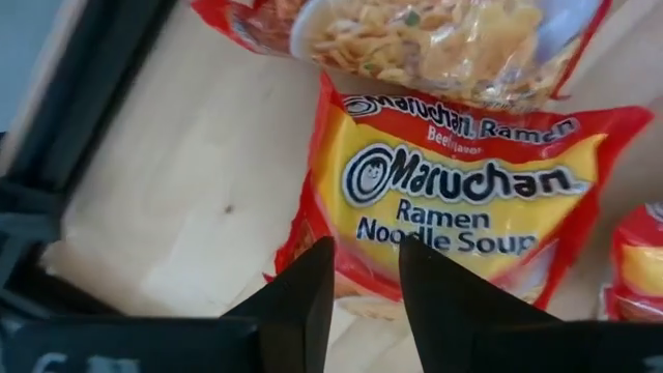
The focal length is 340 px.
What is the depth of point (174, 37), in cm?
14.6
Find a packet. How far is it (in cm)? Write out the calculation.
Position in the image: (433, 169)
Edge pixels: (302, 191), (594, 220)
Apparent size = sqrt((594 - 302)^2 + (220 - 191)^2) = 293 px
Actual size ≈ 11.4 cm
Distance = focal length * actual size / apparent size = 340 * 11.4 / 293 = 13.2 cm
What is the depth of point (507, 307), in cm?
6.1
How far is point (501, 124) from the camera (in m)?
0.14
